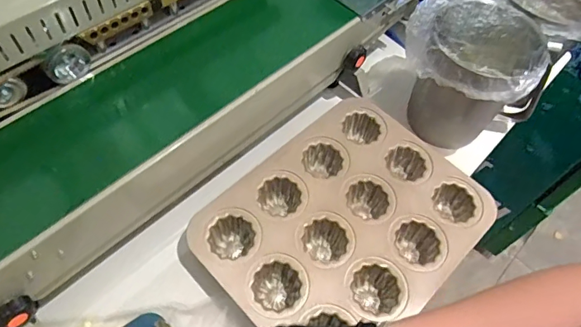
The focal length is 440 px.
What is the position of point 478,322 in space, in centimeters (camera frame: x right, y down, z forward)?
(15.5, 13.1, 37.2)

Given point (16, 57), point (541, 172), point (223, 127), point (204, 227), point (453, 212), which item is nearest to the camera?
point (16, 57)

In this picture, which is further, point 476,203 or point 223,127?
point 223,127

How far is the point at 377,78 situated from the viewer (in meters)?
0.72

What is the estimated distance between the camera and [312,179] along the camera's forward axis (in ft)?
1.86

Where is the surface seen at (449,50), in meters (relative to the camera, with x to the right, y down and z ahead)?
(0.193, -0.137, 0.530)

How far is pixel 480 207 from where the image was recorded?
55.3 centimetres

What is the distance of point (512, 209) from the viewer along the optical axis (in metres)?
1.14

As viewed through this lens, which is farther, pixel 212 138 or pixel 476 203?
pixel 212 138

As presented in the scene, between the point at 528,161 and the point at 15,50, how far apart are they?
1.01 meters

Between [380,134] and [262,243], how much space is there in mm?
225

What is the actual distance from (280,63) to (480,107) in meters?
0.29

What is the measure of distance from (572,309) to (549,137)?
688 mm

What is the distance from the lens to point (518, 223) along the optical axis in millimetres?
1169

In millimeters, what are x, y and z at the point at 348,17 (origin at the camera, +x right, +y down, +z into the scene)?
(80, -201, 599)

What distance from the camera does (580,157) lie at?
3.093 feet

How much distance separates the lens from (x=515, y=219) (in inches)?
45.84

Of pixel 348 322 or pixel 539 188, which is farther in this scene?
pixel 539 188

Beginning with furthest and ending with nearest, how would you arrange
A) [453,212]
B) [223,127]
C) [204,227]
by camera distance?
[223,127]
[453,212]
[204,227]

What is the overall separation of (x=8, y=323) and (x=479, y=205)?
0.53 metres

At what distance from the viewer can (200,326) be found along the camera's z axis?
511 mm

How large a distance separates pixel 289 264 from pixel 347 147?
0.17 meters

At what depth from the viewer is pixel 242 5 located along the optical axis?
1.960 feet
